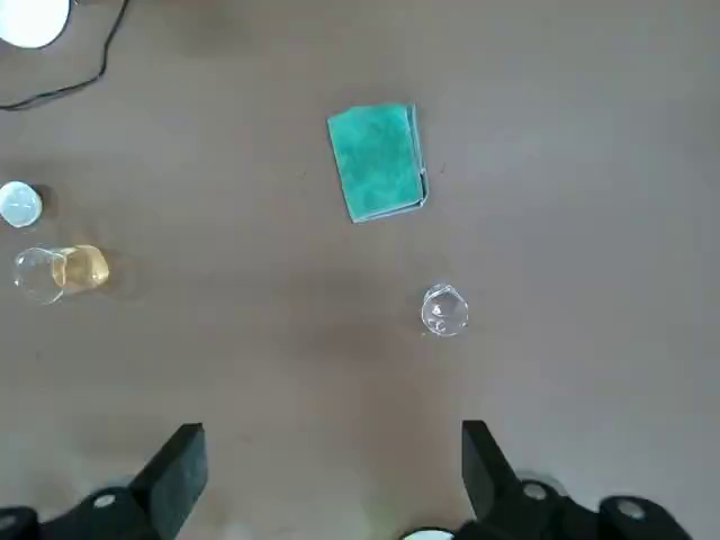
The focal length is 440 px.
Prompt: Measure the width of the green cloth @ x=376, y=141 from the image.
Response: ~11.3 cm

